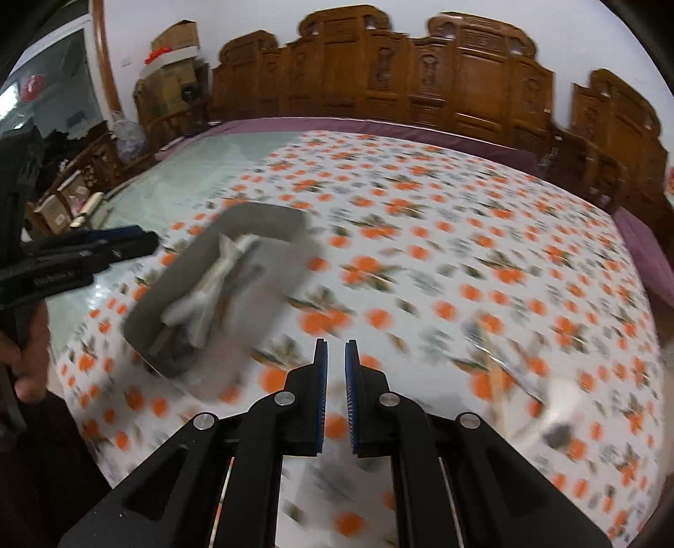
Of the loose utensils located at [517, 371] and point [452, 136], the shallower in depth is the loose utensils located at [517, 371].
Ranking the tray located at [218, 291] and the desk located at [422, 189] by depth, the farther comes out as the desk.
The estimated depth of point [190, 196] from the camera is 46.2 centimeters.
